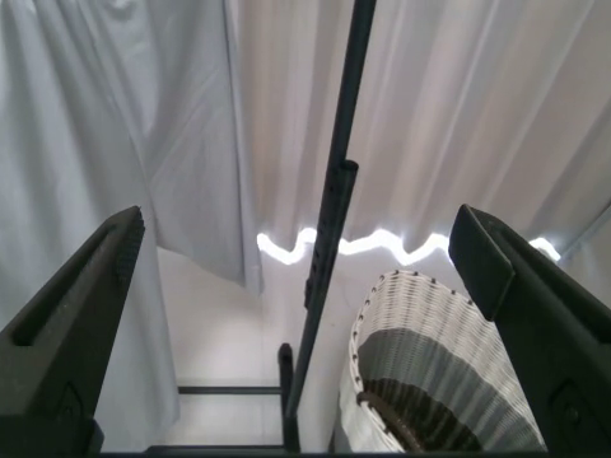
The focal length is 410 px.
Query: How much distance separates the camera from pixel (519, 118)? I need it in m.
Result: 1.194
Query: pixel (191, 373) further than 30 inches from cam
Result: Yes
